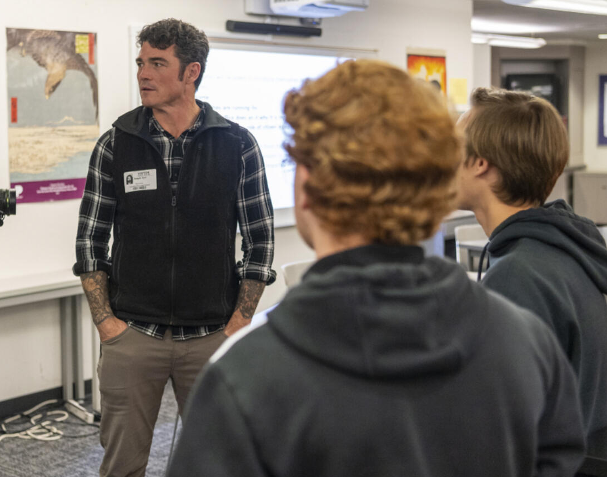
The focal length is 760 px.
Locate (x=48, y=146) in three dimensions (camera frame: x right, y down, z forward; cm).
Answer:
(-132, -48, 394)

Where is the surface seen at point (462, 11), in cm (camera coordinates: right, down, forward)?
(136, -195, 659)

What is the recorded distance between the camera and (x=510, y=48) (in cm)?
1114

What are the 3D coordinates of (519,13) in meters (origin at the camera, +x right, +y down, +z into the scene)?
(2.16, -2.25, 7.69)

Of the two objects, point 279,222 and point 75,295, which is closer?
point 75,295

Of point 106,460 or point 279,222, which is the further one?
point 279,222

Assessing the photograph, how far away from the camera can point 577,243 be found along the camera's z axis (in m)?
1.36

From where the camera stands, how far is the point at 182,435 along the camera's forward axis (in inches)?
31.1

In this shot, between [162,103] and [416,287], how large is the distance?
1.56 m

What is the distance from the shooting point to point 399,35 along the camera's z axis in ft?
19.5

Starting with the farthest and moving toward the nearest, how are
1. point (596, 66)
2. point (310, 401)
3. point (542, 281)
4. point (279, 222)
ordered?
point (596, 66)
point (279, 222)
point (542, 281)
point (310, 401)

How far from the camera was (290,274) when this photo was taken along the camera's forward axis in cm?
343

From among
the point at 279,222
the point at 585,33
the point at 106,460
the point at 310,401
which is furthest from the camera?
the point at 585,33

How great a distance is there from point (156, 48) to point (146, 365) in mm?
933

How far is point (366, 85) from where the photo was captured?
78 cm

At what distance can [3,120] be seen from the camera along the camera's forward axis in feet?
12.4

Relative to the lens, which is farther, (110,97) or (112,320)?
(110,97)

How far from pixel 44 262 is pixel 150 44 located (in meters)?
2.04

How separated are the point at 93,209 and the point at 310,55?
11.2 feet

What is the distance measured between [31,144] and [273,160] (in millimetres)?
1746

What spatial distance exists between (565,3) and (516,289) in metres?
4.99

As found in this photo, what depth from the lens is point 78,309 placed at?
13.1ft

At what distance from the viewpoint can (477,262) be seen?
18.4ft
